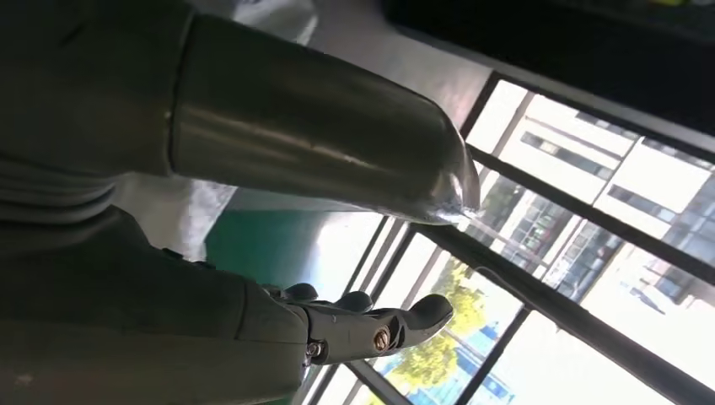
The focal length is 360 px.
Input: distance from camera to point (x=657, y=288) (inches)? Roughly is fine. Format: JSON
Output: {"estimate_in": 51}
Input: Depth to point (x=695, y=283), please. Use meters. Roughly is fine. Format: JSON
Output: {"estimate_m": 1.25}
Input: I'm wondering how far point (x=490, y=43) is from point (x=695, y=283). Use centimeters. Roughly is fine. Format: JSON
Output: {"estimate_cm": 150}
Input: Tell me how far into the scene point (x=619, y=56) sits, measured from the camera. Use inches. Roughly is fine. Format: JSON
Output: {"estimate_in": 9}
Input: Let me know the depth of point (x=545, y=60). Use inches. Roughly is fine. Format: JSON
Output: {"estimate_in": 10}
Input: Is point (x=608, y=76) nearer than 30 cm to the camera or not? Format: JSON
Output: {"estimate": true}
